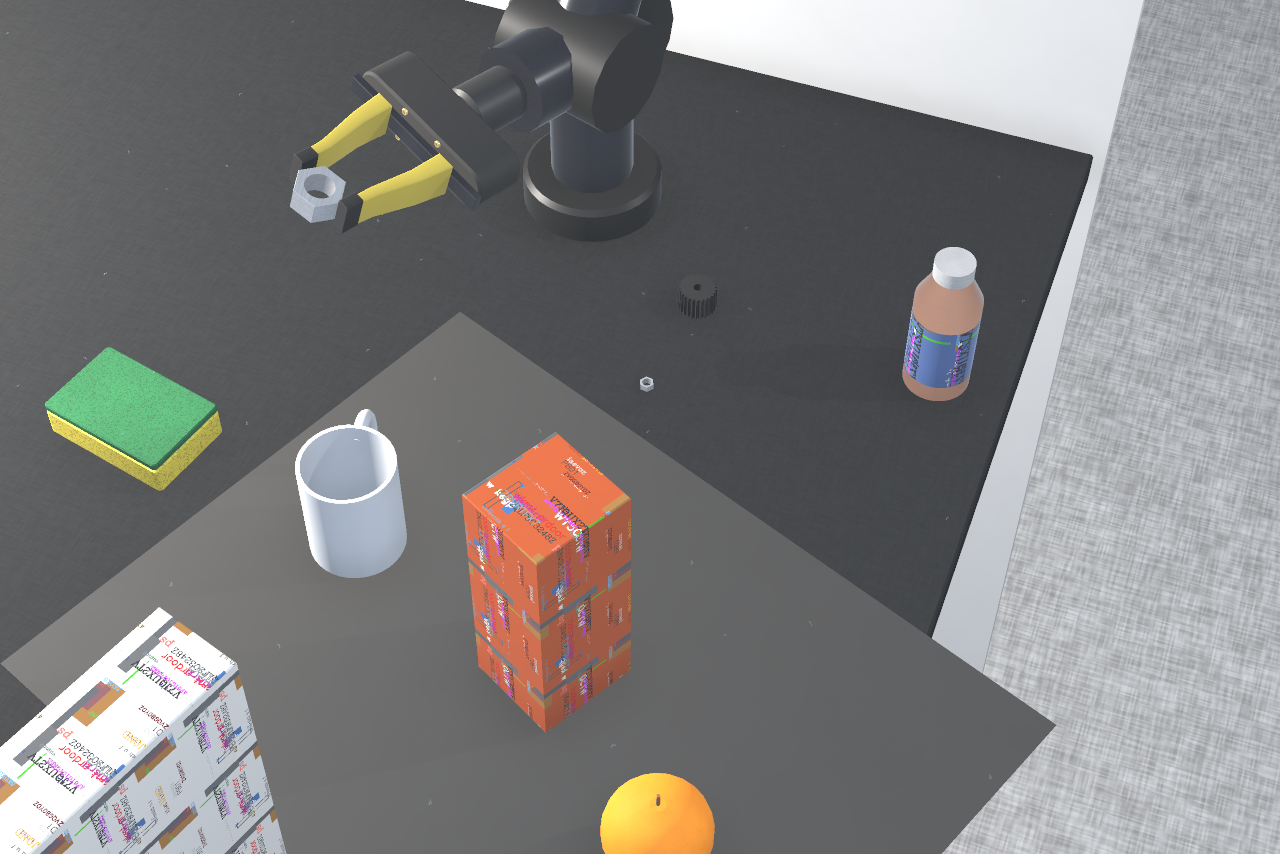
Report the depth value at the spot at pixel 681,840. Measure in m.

1.25m

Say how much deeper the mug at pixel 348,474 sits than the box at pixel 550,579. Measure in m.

0.22m

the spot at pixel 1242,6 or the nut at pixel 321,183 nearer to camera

The nut at pixel 321,183

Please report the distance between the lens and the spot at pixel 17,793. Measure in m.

0.99m

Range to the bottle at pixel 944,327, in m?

1.49m

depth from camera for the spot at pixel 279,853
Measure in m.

1.19m

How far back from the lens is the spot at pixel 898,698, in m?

1.38m

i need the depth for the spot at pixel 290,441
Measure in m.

1.52m

